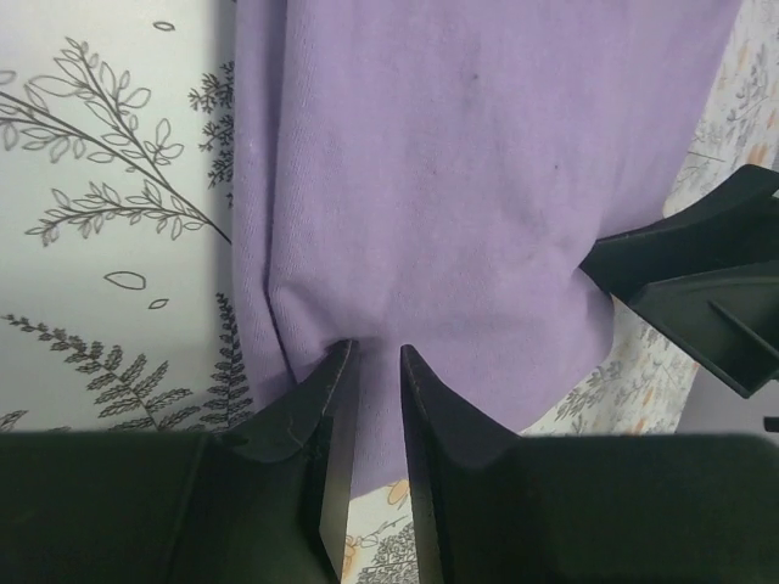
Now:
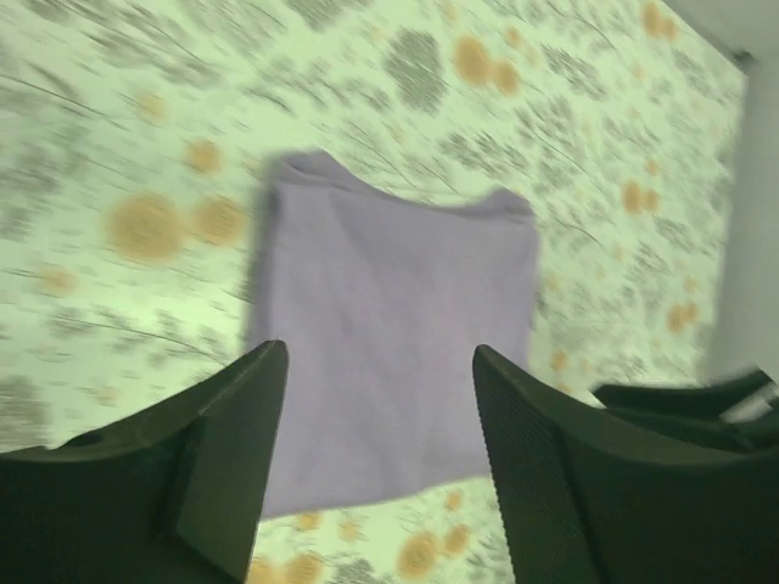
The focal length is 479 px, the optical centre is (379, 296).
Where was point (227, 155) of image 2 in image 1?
out of view
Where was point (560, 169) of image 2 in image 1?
out of view
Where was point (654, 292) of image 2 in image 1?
[747, 125]
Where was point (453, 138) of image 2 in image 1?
out of view
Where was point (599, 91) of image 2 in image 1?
out of view
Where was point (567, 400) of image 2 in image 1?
on the gripper
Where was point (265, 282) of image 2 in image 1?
out of view
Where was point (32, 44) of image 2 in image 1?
out of view
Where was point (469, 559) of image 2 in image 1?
hidden
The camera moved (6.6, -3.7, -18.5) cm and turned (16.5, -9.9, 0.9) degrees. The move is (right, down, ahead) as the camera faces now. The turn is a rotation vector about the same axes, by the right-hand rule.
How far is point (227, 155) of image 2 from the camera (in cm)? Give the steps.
Same point in image 1: out of view, so can't triangulate
Depth by eye ≈ 29.0 cm
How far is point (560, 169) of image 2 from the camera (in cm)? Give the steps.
Same point in image 1: out of view, so can't triangulate
Depth by eye ≈ 46.0 cm
